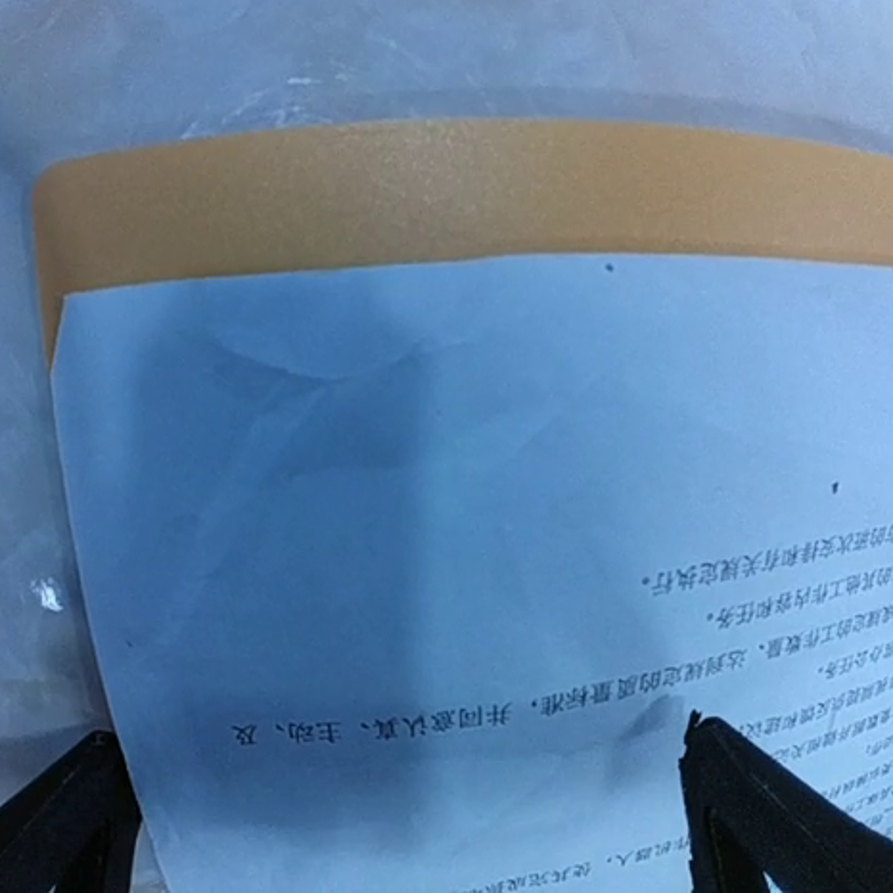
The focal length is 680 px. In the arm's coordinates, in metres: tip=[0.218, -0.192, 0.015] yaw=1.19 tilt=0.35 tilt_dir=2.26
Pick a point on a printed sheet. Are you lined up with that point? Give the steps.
Printed sheet: at (453, 550)
Going straight down, the gripper lands at: (403, 753)
Error right in the picture ≈ 0.007 m
Error up in the picture ≈ 0.034 m
Picture right, in the arm's axes = (cos(yaw), sin(yaw)) = (cos(1.19), sin(1.19)) = (0.372, 0.928)
Picture up, in the arm's axes = (-sin(yaw), cos(yaw)) = (-0.928, 0.372)
Move = error right × picture right + error up × picture up = 0.007 × (0.372, 0.928) + 0.034 × (-0.928, 0.372) = (-0.029, 0.019) m
Target = tip + move = (0.218, -0.192) + (-0.029, 0.019) = (0.189, -0.173) m
Distance to move = √((-0.029)² + 0.019²) = 0.035 m
Lined up (within 0.02 m)? 0.035 ≥ 0.02, so no
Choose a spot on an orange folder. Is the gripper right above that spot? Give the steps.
Orange folder: at (510, 194)
Going straight down, the gripper lands at: (403, 753)
Error right in the picture ≈ 0.017 m
Error up in the picture ≈ 0.083 m
Picture right, in the arm's axes = (cos(yaw), sin(yaw)) = (cos(1.19), sin(1.19)) = (0.372, 0.928)
Picture up, in the arm's axes = (-sin(yaw), cos(yaw)) = (-0.928, 0.372)
Move = error right × picture right + error up × picture up = 0.017 × (0.372, 0.928) + 0.083 × (-0.928, 0.372) = (-0.071, 0.047) m
Target = tip + move = (0.218, -0.192) + (-0.071, 0.047) = (0.147, -0.145) m
Distance to move = √((-0.071)² + 0.047²) = 0.085 m
Lined up (within 0.02 m)? 0.085 ≥ 0.02, so no
